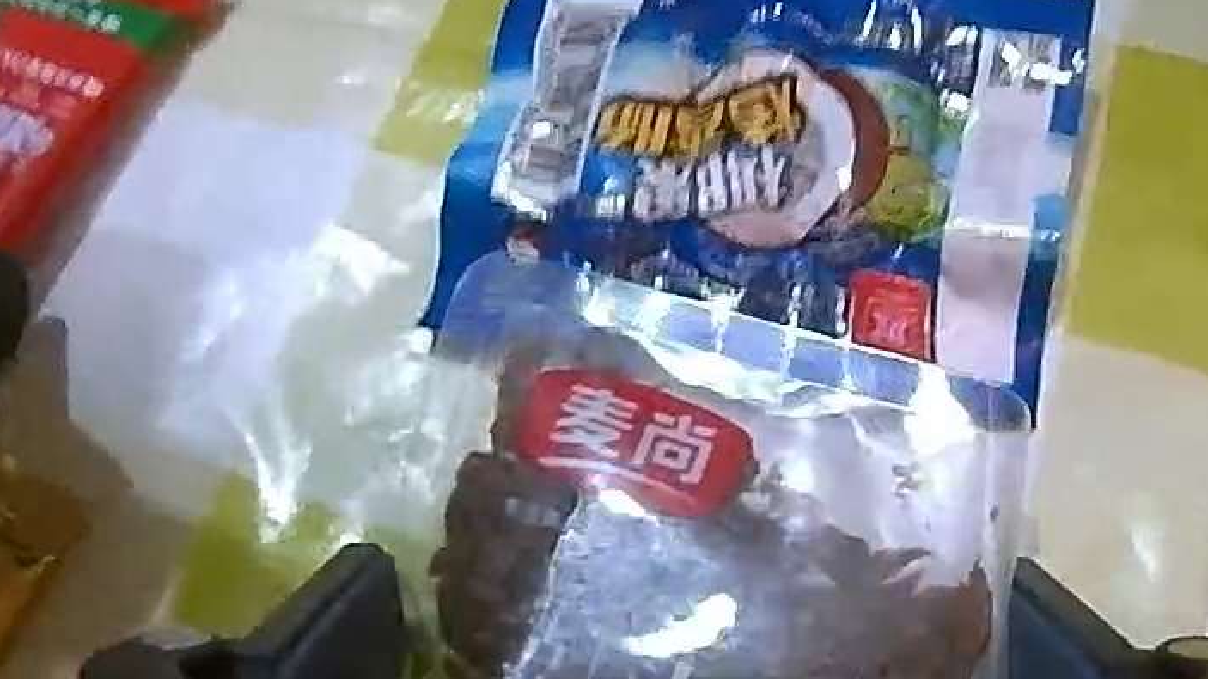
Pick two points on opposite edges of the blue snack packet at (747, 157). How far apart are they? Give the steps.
Physical size ≈ 8.8 cm
Opposite edges: (476, 119), (1067, 202)
Size in the image = √((1067 − 476)² + (202 − 119)²) = 597 px
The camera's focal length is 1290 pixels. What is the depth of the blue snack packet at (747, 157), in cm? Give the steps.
Distance = focal length × physical size / size in the image = 1290 × 8.8 / 597 = 19.0 cm
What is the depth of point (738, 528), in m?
0.130
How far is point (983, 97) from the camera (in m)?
0.181
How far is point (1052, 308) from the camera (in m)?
0.182
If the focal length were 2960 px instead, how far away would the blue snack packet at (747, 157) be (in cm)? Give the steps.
Distance = focal length × physical size / size in the image = 2960 × 8.8 / 597 = 43.6 cm
